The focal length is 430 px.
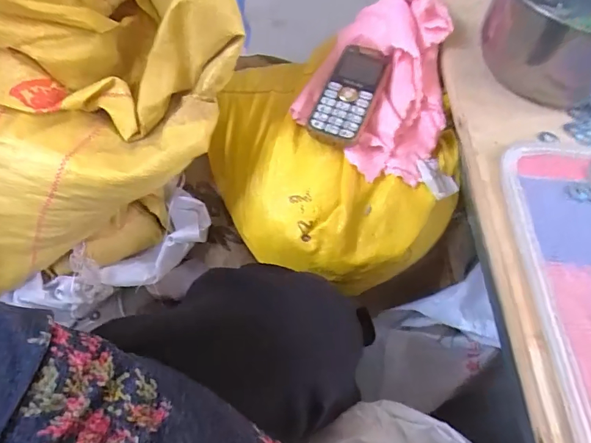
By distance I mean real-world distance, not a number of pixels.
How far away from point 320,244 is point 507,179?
0.183 metres

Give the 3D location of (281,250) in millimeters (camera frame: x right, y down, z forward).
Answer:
(-15, 31, 455)

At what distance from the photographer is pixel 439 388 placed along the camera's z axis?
534 millimetres

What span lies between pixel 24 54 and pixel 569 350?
49.8 centimetres

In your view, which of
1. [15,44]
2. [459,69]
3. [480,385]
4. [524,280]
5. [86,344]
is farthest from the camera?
[480,385]

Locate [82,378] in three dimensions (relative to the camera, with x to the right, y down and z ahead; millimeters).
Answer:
(-130, 96, 262)

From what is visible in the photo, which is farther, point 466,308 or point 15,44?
point 466,308

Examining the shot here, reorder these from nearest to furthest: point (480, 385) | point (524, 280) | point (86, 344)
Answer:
1. point (86, 344)
2. point (524, 280)
3. point (480, 385)

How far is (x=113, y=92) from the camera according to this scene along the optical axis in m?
0.426

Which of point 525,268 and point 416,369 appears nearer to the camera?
point 525,268

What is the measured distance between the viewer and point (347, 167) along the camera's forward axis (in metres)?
0.463

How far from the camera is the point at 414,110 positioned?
1.578 feet

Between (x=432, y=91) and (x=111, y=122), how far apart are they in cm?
34.7

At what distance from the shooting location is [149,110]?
441mm

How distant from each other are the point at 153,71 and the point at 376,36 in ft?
0.853

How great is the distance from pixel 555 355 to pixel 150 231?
44.1cm

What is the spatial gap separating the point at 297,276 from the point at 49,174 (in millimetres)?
239

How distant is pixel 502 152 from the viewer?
1.287 ft

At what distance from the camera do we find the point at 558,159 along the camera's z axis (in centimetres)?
39.3

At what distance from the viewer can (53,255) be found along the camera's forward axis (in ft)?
1.587

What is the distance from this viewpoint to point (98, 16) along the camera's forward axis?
40.2cm

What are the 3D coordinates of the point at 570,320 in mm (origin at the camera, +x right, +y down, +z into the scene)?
(195, 70, 304)
